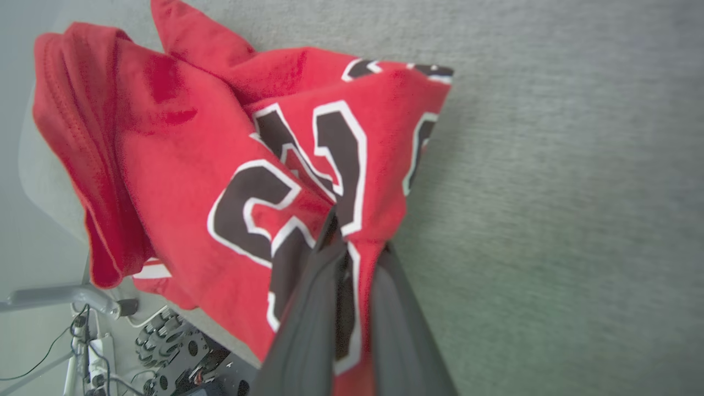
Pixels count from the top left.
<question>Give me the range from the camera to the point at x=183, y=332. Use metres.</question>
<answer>roughly 0.523 metres</answer>
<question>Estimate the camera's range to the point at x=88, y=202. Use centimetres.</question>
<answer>roughly 14.3 centimetres</answer>
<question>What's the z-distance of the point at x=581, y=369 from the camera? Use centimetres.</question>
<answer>roughly 9.6 centimetres</answer>
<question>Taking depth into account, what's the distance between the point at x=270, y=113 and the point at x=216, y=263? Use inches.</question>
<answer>roughly 3.0 inches</answer>
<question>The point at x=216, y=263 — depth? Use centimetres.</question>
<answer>roughly 12.9 centimetres</answer>
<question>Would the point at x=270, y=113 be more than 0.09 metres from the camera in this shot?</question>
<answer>yes</answer>
